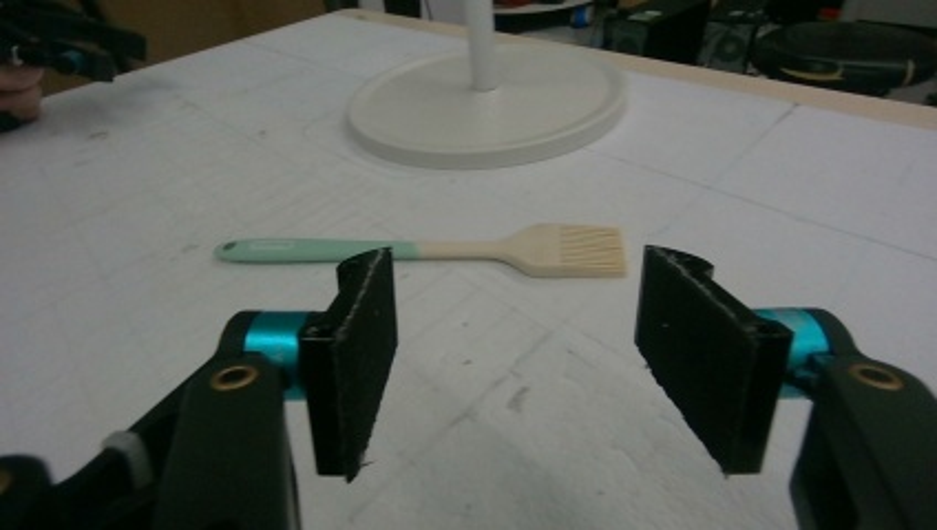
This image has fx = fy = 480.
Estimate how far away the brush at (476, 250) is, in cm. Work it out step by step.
Actual size ≈ 20.1 cm
Endpoints: (215, 250), (622, 250)
Size in the image = 622 - 215 = 407 px
Distance = focal length · actual size / size in the image = 480 · 20.1 / 407 = 23.7 cm
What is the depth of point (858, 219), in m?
0.223
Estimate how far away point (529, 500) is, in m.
0.142
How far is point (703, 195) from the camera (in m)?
0.250
